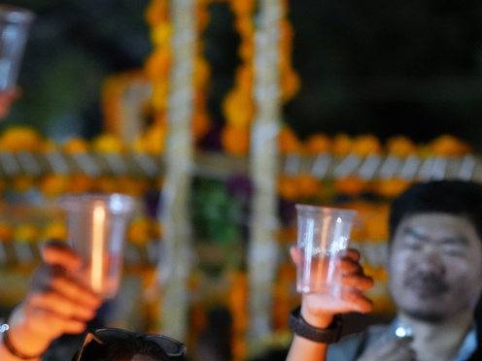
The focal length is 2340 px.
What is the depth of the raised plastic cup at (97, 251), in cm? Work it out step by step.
Edge pixels: (102, 193), (102, 297)
Actual size ≈ 11.6 cm
Apparent size = 297 - 193 = 104 px
Distance = focal length · actual size / apparent size = 2340 · 11.6 / 104 = 261.0 cm
